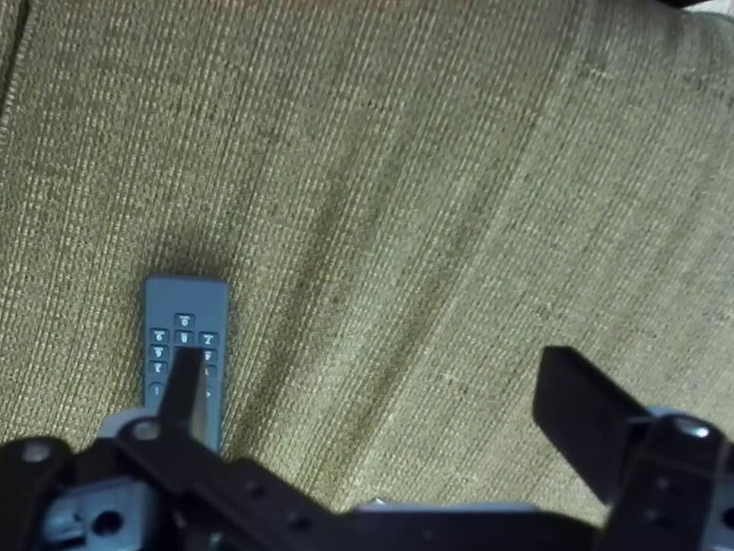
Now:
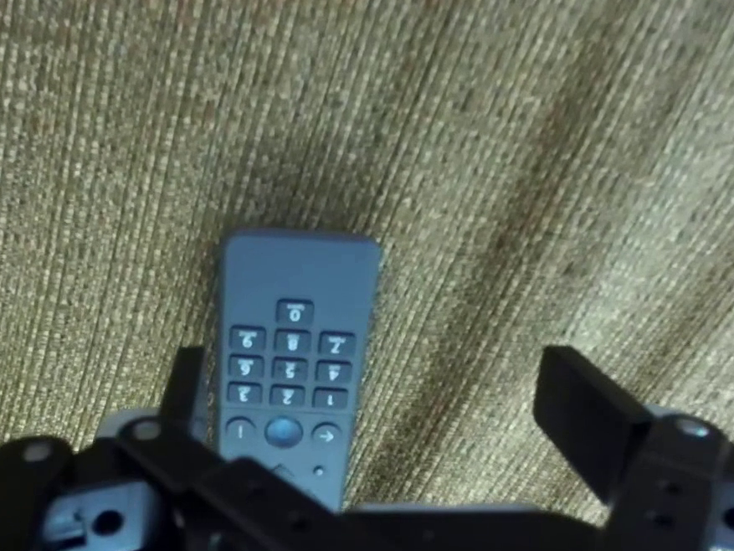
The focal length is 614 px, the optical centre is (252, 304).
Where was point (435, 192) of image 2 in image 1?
[262, 256]
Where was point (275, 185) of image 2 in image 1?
[176, 251]
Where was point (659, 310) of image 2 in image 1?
[396, 324]
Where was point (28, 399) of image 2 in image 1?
[34, 373]
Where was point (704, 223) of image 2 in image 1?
[410, 275]
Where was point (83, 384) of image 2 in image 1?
[67, 365]
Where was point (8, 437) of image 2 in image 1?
[19, 397]
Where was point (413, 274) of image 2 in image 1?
[255, 301]
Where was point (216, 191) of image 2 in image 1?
[144, 254]
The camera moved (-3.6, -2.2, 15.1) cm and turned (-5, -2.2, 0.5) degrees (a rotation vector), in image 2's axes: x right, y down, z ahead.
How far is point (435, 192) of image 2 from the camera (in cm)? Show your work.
Same point in image 1: (262, 256)
Lens distortion: small
Without the rotation = (262, 256) rotated by (5, 2.2, -0.5) degrees = (285, 201)
Parallax in x = 285 - 435 = -150 px
Pixels from centre = 285 - 252 = 33 px
Depth = (focal length · move right - pixels from centre · move ahead) / parallax = (614 · (-3.6) - 33 · 15.1) / (-150) = (-2210.4 - 498.3) / (-150) = -2708.7 / (-150) = 18.1 cm
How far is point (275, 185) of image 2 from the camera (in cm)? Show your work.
Same point in image 1: (176, 251)
Lens distortion: small
Without the rotation = (176, 251) rotated by (5, 2.2, -0.5) degrees = (198, 197)
Parallax in x = 198 - 275 = -77 px
Pixels from centre = 198 - 252 = -54 px
Depth = (focal length · move right - pixels from centre · move ahead) / parallax = (614 · (-3.6) - (-54) · 15.1) / (-77) = (-2210.4 - (-815.4)) / (-77) = -1395 / (-77) = 18.1 cm
